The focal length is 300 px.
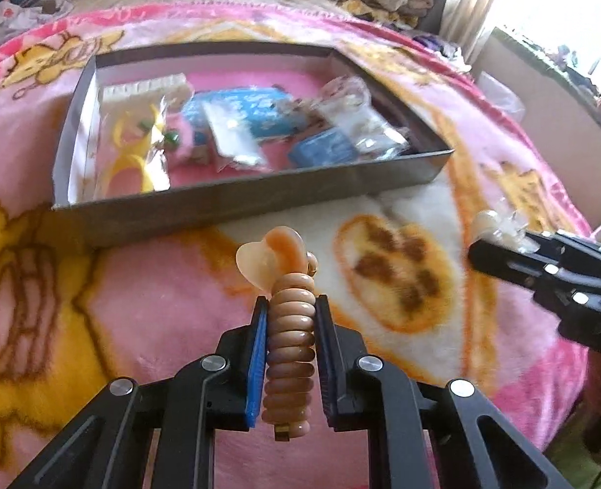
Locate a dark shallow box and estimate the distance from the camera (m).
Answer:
[241,203], 0.169 m

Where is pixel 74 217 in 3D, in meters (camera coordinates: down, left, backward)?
(-0.013, 0.112, -0.119)

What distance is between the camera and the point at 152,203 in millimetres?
137

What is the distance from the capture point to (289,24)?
0.485m

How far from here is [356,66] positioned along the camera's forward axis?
31.7 cm

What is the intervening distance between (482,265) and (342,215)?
101 millimetres

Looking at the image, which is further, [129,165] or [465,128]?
[465,128]

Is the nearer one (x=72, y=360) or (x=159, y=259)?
(x=72, y=360)

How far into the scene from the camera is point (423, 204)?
240mm

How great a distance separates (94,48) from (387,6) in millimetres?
1576

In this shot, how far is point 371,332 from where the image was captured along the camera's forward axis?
0.545 ft

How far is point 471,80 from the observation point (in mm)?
1227

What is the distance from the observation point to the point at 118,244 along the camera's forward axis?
151 millimetres

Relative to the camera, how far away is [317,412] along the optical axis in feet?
0.438

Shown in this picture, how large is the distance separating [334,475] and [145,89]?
0.272 m

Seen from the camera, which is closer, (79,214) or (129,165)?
(79,214)

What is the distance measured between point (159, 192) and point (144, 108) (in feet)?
0.259

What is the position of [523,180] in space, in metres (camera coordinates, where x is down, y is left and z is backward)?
(-0.090, -0.328, -0.348)
